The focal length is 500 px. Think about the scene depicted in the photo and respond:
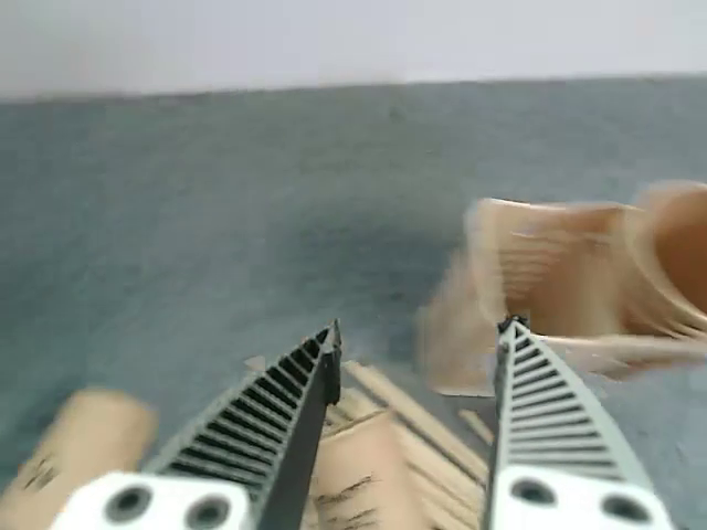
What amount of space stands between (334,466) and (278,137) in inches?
11.89

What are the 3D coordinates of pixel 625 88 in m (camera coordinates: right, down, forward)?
(0.290, -0.188, 0.536)

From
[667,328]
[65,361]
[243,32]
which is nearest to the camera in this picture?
[667,328]

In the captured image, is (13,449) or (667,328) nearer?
(667,328)

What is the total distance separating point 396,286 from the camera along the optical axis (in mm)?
408

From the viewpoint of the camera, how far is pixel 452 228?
0.438 m

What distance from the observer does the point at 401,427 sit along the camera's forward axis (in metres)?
0.359

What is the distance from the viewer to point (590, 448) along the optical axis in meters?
0.085

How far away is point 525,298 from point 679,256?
0.105 meters

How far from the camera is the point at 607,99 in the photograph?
0.526m

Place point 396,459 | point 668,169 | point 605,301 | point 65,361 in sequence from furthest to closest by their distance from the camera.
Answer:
point 668,169
point 65,361
point 396,459
point 605,301

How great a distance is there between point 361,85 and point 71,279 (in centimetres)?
31.8

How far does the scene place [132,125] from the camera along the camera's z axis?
45.5 centimetres

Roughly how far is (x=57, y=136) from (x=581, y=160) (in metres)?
0.484

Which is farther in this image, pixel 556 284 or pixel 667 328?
pixel 556 284

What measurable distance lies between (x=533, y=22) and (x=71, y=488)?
505 mm

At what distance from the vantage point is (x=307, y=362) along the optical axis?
0.398 ft

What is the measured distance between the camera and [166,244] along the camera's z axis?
15.96 inches

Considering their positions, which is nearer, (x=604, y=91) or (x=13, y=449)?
(x=13, y=449)

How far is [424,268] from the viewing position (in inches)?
16.45

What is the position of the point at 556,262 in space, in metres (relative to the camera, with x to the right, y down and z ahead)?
(0.126, -0.001, 0.312)

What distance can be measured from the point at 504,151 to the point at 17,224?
1.410ft

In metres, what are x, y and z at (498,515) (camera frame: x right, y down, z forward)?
(0.020, 0.035, 0.070)
